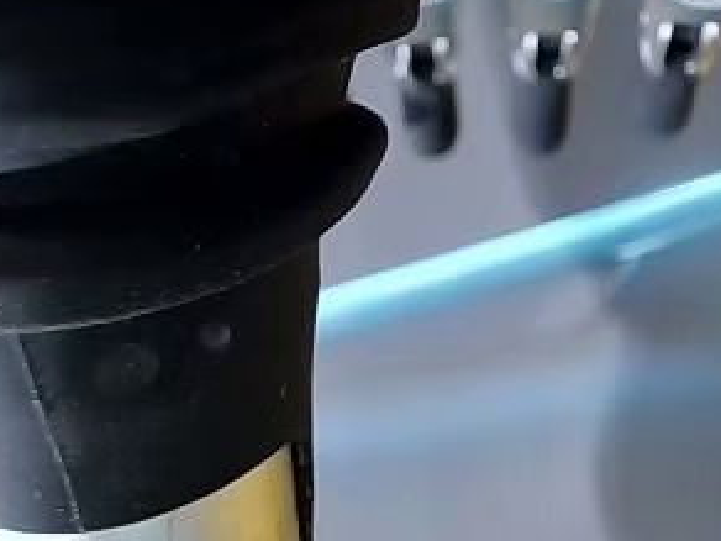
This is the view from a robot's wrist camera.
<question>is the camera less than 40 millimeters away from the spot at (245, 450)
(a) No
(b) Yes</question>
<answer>a</answer>
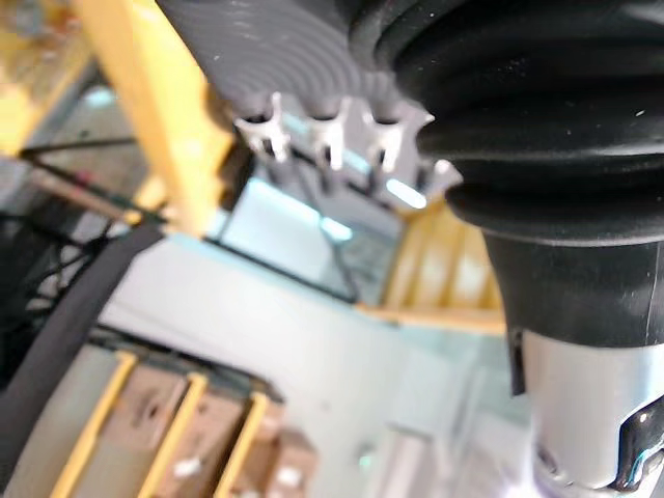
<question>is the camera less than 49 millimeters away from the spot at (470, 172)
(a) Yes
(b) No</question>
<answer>b</answer>
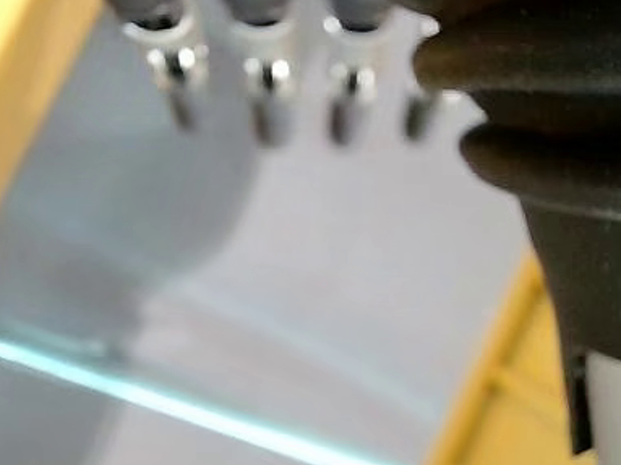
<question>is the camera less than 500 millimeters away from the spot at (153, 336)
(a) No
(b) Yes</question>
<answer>a</answer>
